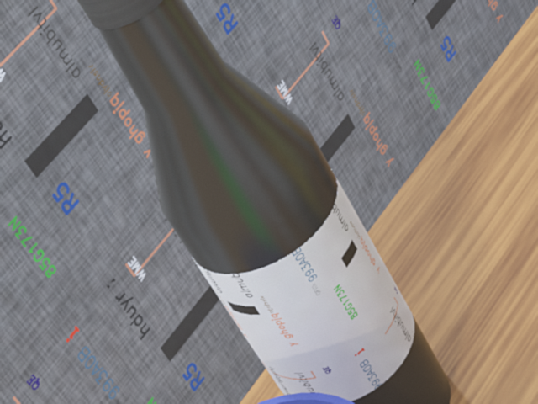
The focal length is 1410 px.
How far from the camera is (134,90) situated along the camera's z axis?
18.52 inches

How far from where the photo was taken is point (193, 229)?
1.593 ft

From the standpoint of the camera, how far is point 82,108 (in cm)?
87.0

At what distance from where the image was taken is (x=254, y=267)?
0.491 meters

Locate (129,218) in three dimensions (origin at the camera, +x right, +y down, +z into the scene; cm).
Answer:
(-9.0, 1.1, 90.8)

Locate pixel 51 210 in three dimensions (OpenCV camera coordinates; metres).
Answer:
(-0.133, 0.005, 0.863)

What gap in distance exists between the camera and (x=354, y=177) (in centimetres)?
106.1

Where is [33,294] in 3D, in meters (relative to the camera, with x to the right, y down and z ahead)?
(-0.144, 0.056, 0.861)

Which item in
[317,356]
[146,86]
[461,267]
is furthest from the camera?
[461,267]

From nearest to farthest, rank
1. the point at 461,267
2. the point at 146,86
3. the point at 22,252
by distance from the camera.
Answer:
the point at 146,86
the point at 461,267
the point at 22,252

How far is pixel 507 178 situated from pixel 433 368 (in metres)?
0.130

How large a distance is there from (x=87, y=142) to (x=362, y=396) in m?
0.389

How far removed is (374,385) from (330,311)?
0.136 ft

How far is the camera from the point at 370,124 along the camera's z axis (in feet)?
3.496

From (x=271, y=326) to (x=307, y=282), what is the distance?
2.5 centimetres

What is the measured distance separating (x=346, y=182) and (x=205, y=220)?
580 millimetres

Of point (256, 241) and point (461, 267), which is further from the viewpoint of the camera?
point (461, 267)

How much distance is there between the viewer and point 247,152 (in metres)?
0.473

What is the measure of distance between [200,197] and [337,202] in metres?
0.053

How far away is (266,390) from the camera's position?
0.619m

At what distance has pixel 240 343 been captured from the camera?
3.269 feet

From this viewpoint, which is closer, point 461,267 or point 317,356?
point 317,356

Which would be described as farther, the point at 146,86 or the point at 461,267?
the point at 461,267
